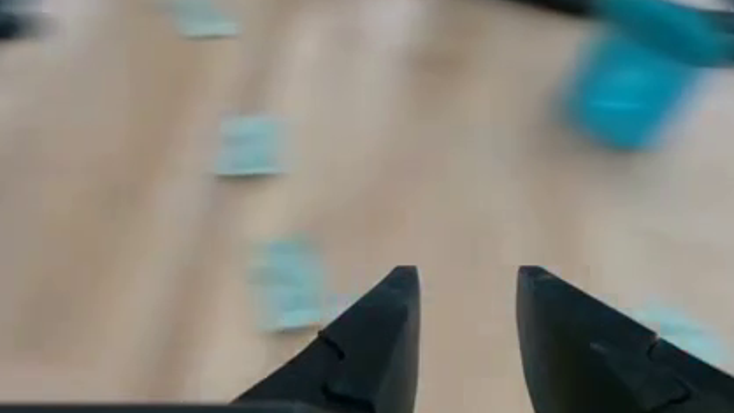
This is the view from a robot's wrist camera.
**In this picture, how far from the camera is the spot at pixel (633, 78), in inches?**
The distance between the lens and the spot at pixel (633, 78) is 15.9 in.

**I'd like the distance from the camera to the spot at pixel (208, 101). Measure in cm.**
Measured from the camera, the spot at pixel (208, 101) is 39.5 cm away.

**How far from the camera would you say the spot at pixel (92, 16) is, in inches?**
The spot at pixel (92, 16) sits 16.8 in from the camera.

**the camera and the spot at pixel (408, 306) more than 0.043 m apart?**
Yes.

